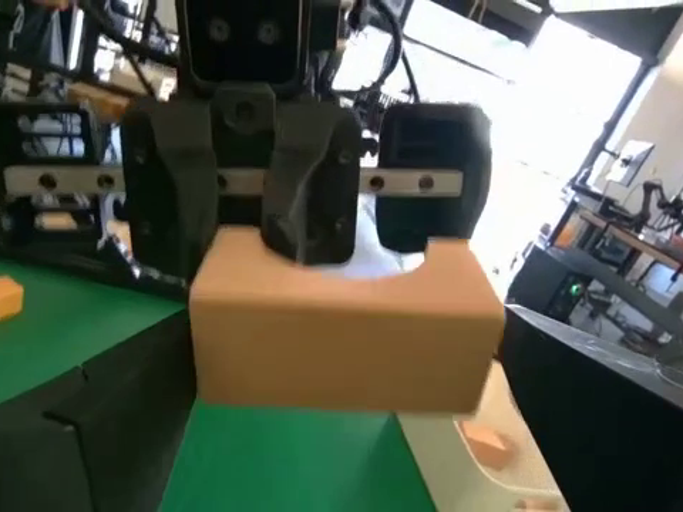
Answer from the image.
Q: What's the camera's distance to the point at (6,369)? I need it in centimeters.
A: The depth is 40.2 cm.
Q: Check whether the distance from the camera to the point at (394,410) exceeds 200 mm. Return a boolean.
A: false
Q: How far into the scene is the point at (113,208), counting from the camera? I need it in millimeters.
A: Looks like 182 mm.
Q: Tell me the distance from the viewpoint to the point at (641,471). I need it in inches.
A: It's 2.8 in away.
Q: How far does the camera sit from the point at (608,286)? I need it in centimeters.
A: Somewhere near 345.8 cm.
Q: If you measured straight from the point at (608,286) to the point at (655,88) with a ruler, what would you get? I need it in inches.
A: About 75.8 in, straight-line.
